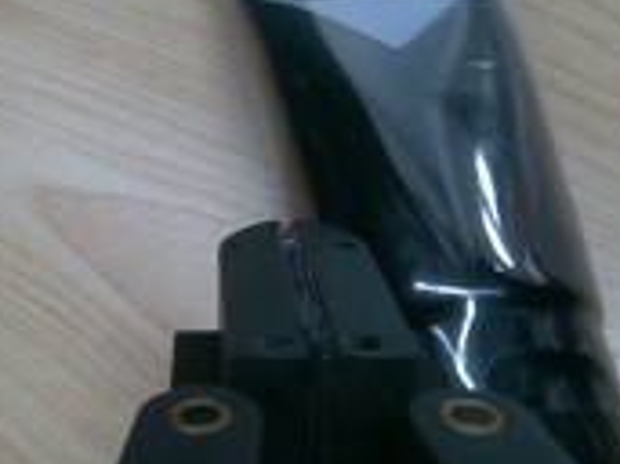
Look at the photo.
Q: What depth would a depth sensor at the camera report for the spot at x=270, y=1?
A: about 15.2 cm
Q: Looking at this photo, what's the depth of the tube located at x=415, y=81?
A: about 12.4 cm
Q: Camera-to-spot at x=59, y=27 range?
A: about 16.9 cm
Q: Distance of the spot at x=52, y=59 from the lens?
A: about 16.6 cm
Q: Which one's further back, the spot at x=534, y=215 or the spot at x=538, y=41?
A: the spot at x=538, y=41
